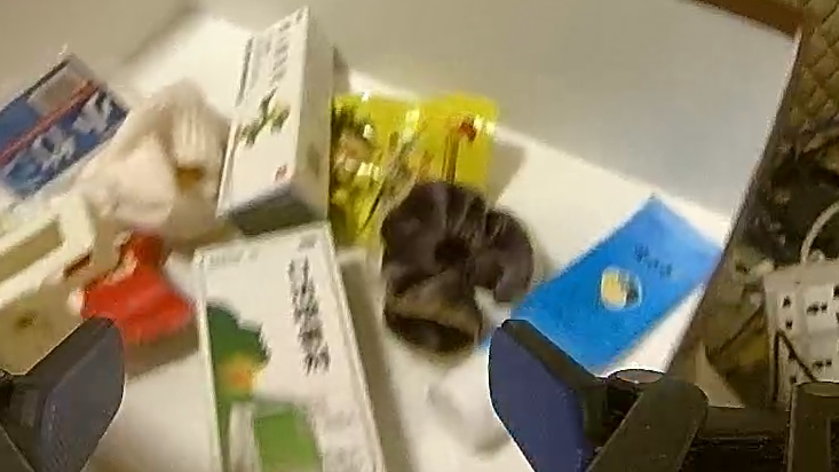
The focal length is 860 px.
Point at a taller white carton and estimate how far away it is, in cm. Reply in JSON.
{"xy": [276, 118], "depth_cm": 37.3}
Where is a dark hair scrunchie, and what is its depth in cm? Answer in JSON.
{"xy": [453, 256], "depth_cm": 31.5}
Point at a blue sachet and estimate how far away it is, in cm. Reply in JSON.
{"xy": [619, 278], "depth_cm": 32.6}
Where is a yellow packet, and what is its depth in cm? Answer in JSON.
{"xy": [413, 141], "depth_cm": 37.9}
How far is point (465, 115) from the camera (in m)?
0.370
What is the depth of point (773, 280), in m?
0.574
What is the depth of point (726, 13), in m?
0.282
